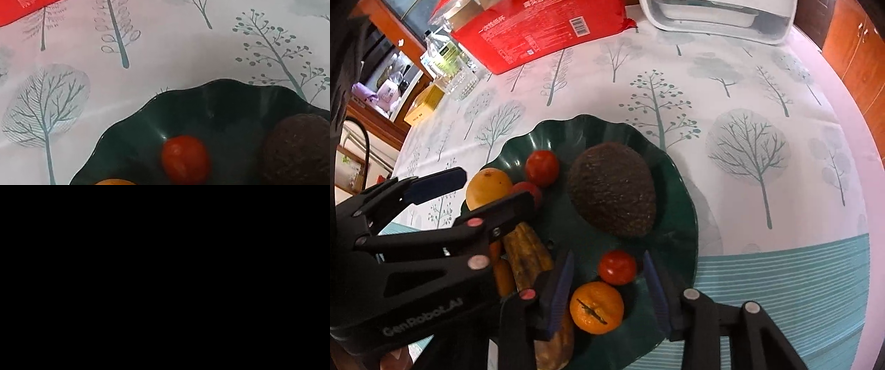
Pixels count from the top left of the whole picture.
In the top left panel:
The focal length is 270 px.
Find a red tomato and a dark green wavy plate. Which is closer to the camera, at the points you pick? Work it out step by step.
Red tomato: pixel (185, 160), depth ≈ 17.4 cm
Dark green wavy plate: pixel (235, 108), depth ≈ 19.9 cm
Compare the depths: 17.4 < 19.9
Closer: red tomato
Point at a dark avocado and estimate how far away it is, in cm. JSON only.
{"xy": [308, 167], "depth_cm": 14.5}
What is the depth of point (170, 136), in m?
0.196
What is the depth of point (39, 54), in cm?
25.2
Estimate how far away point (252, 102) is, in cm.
19.8
